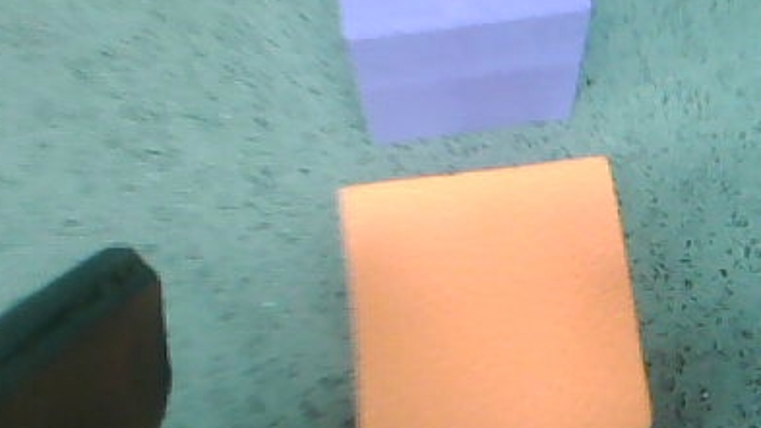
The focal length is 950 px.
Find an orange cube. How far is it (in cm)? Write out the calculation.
Pixel: (496, 343)
Opposite edges: (356, 348), (636, 312)
Span in pixels = sqrt((636 - 356)^2 + (348 - 312)^2) = 282 px
Real span ≈ 5.7 cm
Depth = focal length * real span / span in pixels = 950 * 5.7 / 282 = 19.2 cm
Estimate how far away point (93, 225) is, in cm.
26.8
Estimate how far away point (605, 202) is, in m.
0.204
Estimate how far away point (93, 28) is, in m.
0.299
